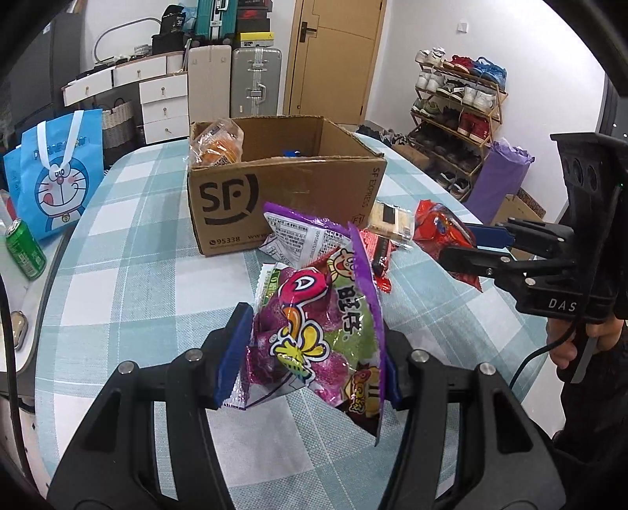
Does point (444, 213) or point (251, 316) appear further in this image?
point (444, 213)

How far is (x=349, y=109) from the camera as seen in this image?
2623 mm

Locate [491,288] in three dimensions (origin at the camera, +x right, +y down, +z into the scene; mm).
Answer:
(258, 59, 263)

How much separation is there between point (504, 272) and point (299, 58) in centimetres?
270.6

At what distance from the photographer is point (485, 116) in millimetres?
1094

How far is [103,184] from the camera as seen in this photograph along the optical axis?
0.354 meters

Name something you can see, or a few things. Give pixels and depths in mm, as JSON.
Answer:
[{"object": "purple candy bag", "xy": [318, 334], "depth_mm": 96}]

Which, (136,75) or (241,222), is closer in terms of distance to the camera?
(241,222)

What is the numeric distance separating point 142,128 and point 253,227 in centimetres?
195.3

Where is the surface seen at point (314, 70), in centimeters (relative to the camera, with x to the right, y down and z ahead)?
(8.7, -190.2, 211.6)

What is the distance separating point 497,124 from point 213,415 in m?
2.016

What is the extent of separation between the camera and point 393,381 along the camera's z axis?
0.068 m

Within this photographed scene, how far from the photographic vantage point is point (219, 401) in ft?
0.205

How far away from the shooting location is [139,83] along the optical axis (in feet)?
3.663

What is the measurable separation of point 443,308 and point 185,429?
0.263 metres

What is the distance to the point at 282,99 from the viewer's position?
7.339ft

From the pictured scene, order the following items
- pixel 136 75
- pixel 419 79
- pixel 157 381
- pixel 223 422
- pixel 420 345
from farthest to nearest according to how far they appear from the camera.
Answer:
1. pixel 419 79
2. pixel 136 75
3. pixel 420 345
4. pixel 223 422
5. pixel 157 381

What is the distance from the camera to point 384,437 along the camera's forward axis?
14.0cm
